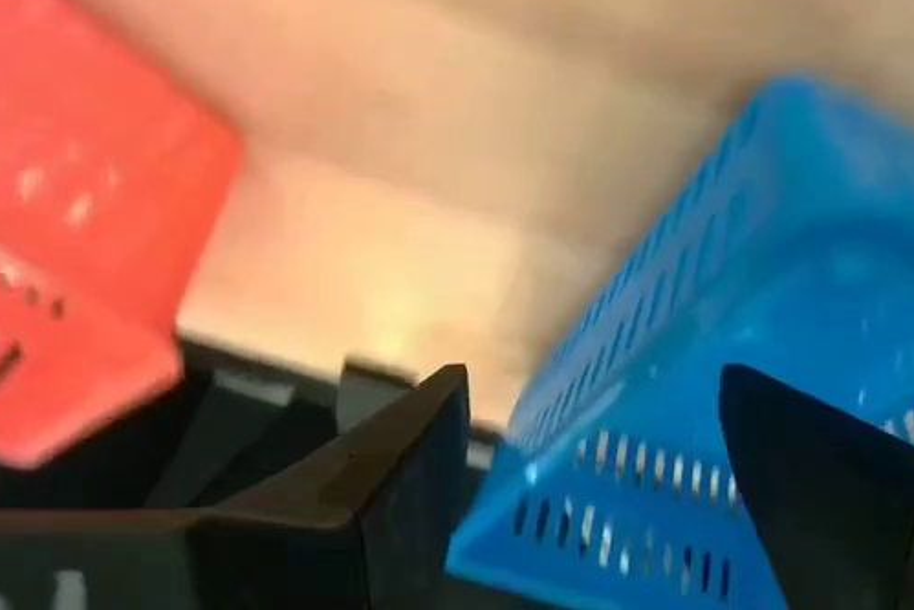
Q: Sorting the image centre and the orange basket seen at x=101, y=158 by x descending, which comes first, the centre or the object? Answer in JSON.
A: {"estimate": "the centre"}
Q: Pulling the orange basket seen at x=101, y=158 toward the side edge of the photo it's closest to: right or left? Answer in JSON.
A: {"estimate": "left"}
